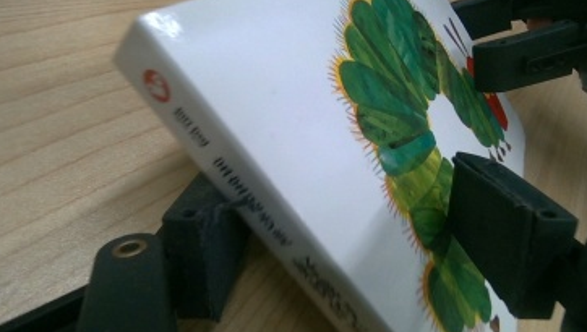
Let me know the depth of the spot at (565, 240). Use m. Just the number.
0.061
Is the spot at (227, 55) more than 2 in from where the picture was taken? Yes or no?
Yes.
